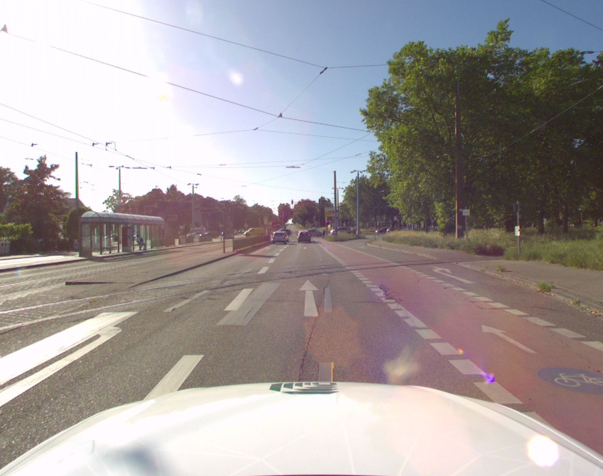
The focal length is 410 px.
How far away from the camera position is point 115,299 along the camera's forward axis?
9.20 meters

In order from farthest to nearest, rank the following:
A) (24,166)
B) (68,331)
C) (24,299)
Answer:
1. (24,166)
2. (24,299)
3. (68,331)

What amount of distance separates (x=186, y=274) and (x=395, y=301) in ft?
27.4

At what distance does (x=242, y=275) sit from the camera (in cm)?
1359

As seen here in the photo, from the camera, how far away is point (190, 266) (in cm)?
1697

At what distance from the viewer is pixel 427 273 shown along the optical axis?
1367 cm

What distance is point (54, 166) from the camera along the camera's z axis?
152ft

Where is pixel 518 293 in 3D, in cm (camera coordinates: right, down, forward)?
(491, 124, 937)

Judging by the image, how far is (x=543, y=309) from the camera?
7620 mm

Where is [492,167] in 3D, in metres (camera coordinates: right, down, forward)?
(15.80, -5.77, 33.88)

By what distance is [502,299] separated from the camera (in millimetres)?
8625

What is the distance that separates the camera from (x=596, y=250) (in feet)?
44.5

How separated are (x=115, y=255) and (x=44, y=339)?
23.2 metres

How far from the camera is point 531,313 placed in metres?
7.31

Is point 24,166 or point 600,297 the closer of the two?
point 600,297

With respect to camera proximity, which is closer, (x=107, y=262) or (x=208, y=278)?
(x=208, y=278)

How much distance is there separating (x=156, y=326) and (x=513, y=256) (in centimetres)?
1591

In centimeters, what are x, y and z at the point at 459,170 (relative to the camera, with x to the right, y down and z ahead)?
(1062, -452, 2767)

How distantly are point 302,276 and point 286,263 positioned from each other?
5707 mm

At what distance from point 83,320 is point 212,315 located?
2292 millimetres

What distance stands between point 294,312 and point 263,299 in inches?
63.1

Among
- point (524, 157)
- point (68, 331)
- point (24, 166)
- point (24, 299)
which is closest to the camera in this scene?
point (68, 331)

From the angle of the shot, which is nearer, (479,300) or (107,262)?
(479,300)
